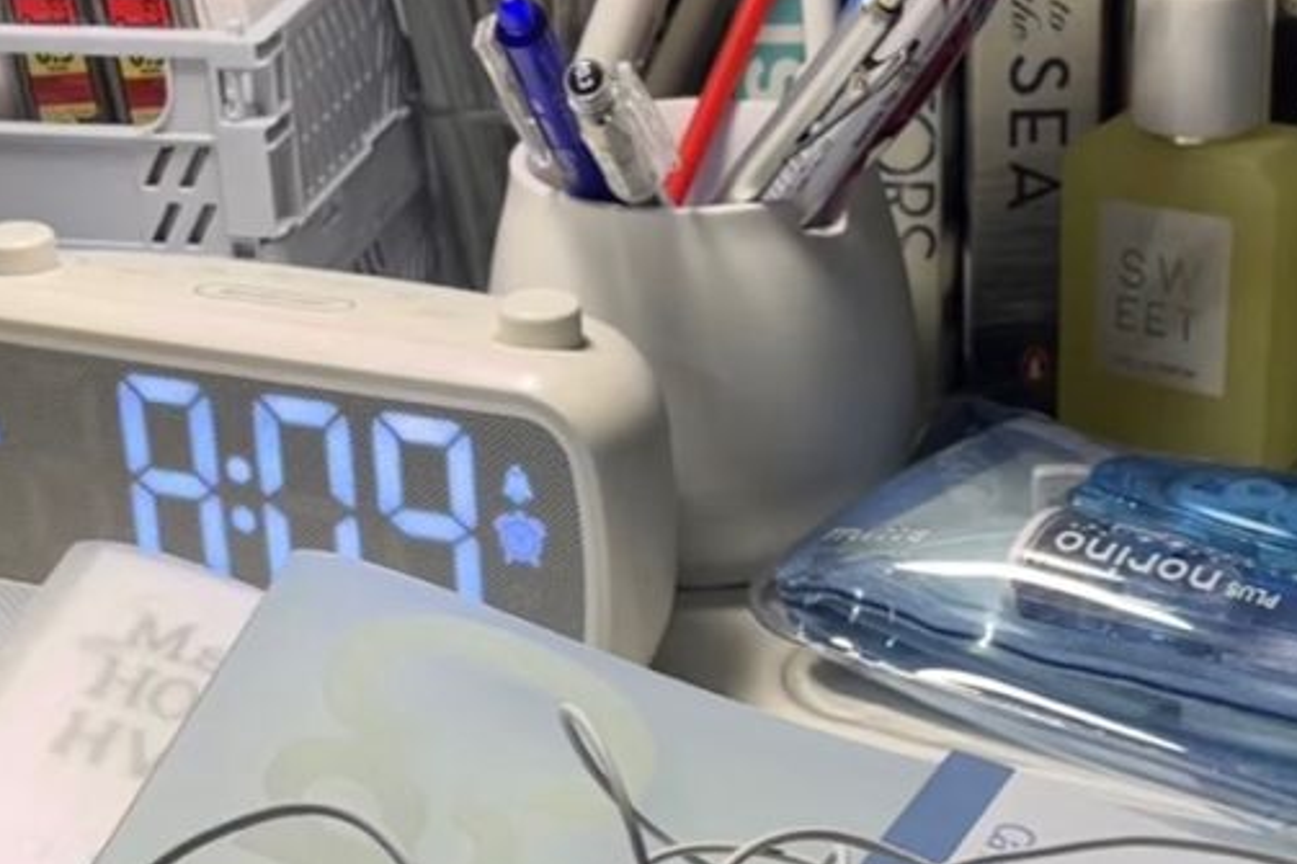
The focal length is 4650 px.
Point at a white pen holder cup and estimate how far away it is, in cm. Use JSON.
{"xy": [738, 344], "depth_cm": 84.6}
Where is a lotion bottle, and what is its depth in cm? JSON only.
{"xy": [1195, 241], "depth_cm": 88.1}
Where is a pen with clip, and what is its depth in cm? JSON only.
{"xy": [439, 50], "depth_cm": 93.6}
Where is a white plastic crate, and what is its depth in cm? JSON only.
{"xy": [158, 184], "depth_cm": 87.3}
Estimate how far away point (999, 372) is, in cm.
93.6
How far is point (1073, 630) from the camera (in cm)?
81.6
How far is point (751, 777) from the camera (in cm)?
76.8
